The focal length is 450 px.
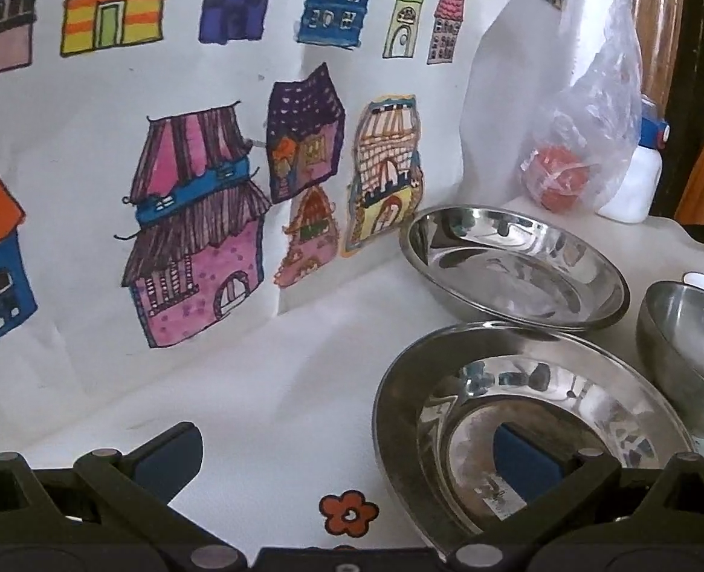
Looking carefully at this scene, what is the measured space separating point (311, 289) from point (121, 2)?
0.194m

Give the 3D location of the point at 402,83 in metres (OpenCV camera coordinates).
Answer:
(0.033, -0.131, 0.272)

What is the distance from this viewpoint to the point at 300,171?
0.232 m

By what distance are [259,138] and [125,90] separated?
0.234ft

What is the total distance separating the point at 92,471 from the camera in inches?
2.97

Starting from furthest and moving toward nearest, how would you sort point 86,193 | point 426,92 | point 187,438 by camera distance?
point 426,92
point 86,193
point 187,438

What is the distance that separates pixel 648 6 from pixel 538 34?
23.2 cm

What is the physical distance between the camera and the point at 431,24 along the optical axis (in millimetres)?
265

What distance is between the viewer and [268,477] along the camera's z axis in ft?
0.548

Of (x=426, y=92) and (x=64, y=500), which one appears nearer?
(x=64, y=500)

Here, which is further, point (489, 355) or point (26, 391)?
point (489, 355)

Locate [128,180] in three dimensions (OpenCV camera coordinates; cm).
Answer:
(-8.8, -4.3, 16.0)

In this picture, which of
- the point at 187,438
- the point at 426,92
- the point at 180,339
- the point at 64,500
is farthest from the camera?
the point at 426,92

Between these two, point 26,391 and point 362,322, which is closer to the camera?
point 26,391

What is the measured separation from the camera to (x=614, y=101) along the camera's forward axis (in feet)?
1.246

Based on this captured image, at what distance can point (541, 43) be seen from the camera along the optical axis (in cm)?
41.4

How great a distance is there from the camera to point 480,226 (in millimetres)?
347

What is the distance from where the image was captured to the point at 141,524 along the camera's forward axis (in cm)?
6.1

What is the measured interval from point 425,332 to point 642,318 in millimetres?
128

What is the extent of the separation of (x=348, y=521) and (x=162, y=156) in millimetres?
161

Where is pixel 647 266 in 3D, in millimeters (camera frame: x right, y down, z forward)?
(296, -24, 384)

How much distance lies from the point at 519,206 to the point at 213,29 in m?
0.396

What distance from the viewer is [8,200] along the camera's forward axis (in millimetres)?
123
